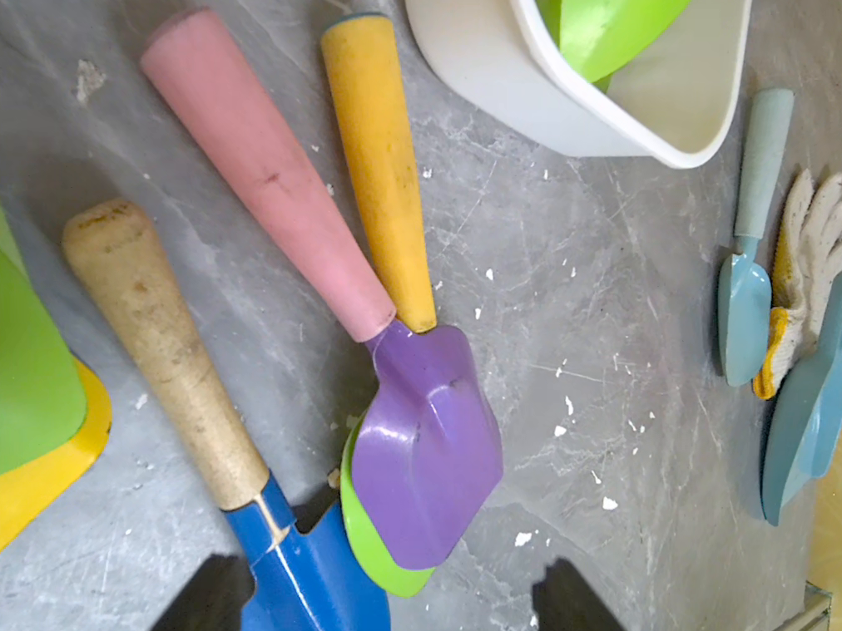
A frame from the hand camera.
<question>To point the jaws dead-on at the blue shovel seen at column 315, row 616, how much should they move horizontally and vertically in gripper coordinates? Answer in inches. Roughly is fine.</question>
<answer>Left 1 in / down 4 in</answer>
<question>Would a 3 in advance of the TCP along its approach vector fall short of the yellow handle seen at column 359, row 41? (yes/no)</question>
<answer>Yes</answer>
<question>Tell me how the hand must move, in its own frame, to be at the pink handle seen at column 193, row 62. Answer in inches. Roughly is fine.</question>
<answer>Left 2 in / up 3 in / forward 4 in</answer>
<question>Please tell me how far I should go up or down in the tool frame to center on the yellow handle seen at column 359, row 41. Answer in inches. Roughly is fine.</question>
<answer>Up 3 in</answer>
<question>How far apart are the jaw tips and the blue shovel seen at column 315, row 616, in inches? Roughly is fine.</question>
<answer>Approximately 5 in</answer>
